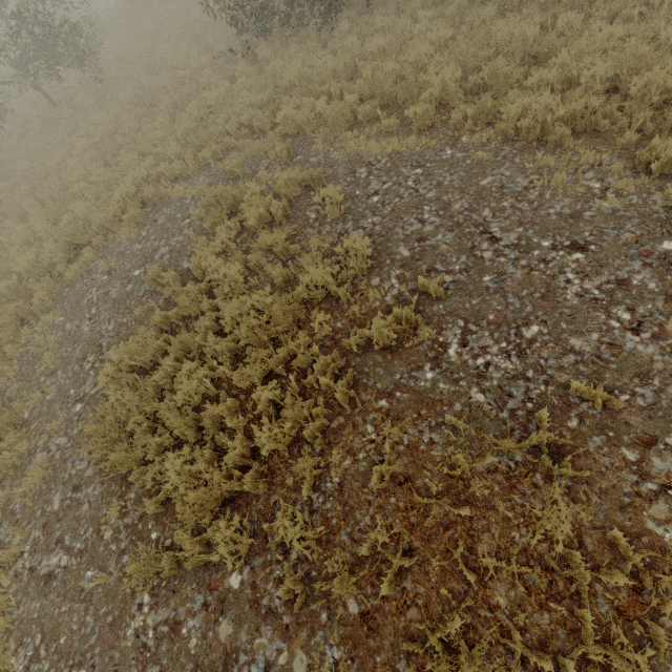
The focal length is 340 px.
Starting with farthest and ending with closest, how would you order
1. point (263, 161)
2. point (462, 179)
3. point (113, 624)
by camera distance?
point (263, 161), point (462, 179), point (113, 624)

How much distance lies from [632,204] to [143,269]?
31.6 ft

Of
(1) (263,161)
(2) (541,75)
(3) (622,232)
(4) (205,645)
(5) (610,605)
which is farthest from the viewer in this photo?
(1) (263,161)

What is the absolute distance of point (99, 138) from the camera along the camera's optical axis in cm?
1315

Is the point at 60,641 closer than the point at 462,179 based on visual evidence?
Yes

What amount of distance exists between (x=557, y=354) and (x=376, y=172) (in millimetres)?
5222

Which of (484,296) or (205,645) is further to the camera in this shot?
(484,296)

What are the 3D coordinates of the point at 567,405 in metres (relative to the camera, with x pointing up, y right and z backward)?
(-0.82, 2.70, -3.92)

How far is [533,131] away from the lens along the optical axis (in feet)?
20.6

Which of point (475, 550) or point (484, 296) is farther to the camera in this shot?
point (484, 296)

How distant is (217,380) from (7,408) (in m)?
5.07

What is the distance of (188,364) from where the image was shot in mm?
5652

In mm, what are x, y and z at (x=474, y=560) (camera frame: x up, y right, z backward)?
(-2312, 1424, -3465)

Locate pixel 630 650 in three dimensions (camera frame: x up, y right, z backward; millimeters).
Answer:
(-2667, 2498, -2850)

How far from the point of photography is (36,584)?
4.80m

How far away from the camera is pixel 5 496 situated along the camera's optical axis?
229 inches

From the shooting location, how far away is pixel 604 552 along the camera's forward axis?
3.20 meters

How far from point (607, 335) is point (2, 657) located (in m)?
8.79

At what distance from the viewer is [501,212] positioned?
5.69m

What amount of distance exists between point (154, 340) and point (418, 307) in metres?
4.90

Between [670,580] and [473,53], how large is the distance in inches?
395

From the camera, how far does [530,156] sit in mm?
6141

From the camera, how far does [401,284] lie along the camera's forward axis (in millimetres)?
5559
